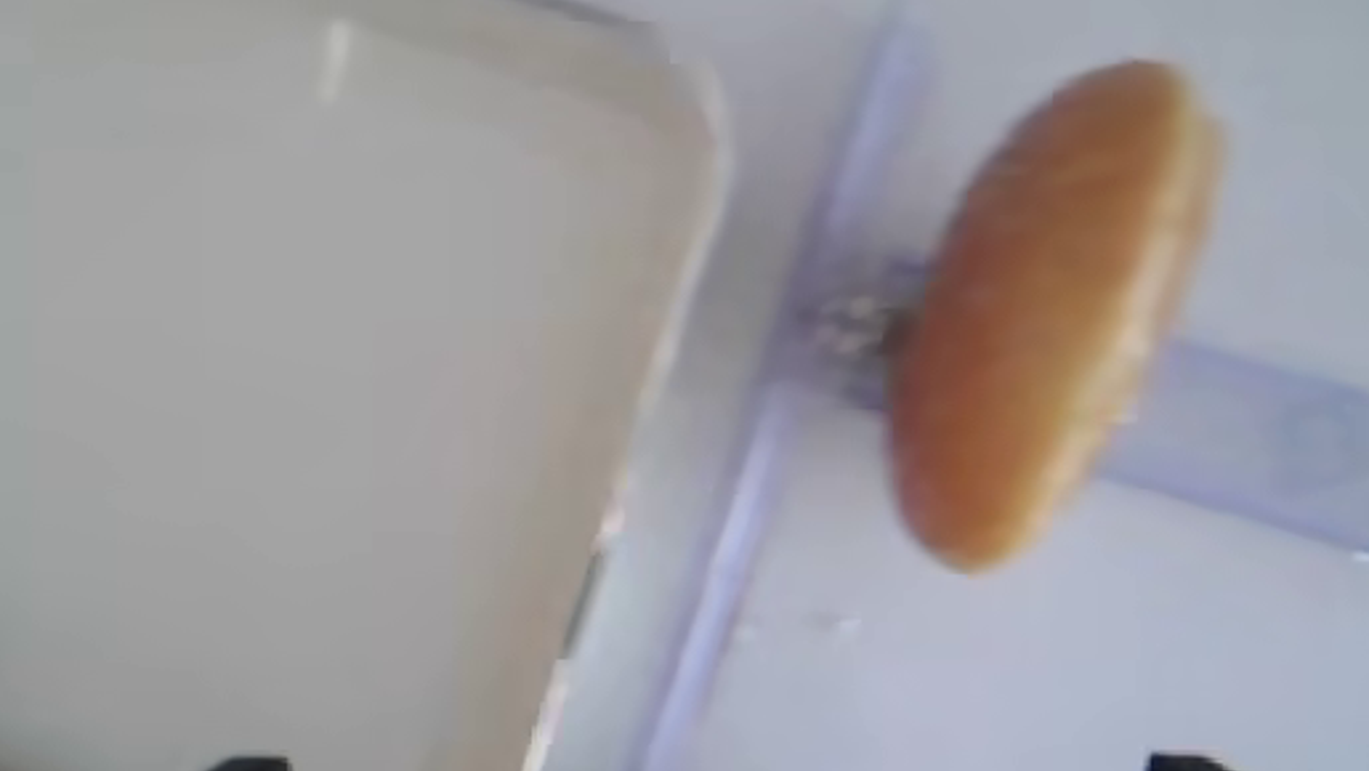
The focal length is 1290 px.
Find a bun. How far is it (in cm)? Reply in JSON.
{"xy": [1075, 232], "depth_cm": 20.3}
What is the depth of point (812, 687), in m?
0.297
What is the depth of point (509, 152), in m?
0.287
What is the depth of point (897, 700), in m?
0.297
